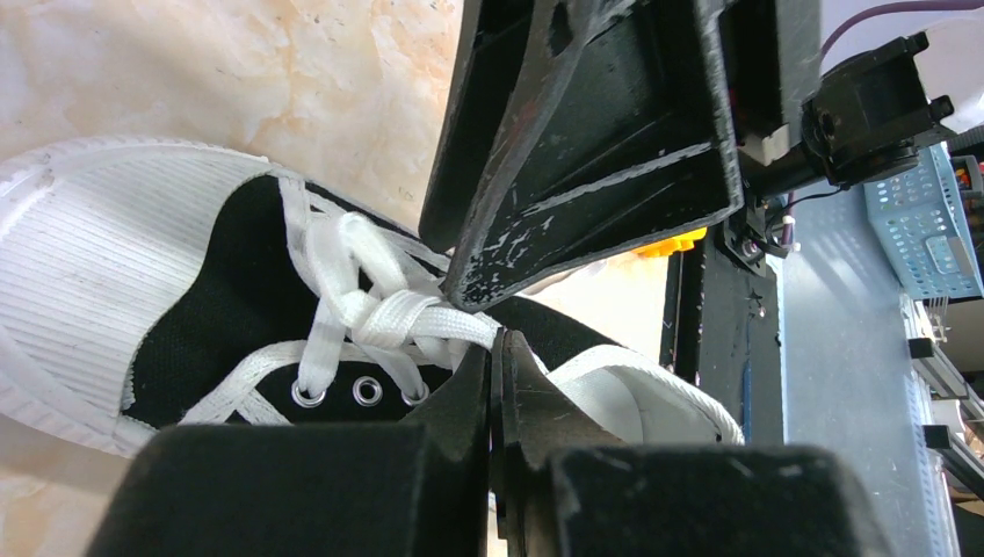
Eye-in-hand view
gripper has to go left to reach the shoe located at (219, 298)?
Answer: yep
Range to the shoe located at (219, 298), in cm?
Answer: About 13.0 centimetres.
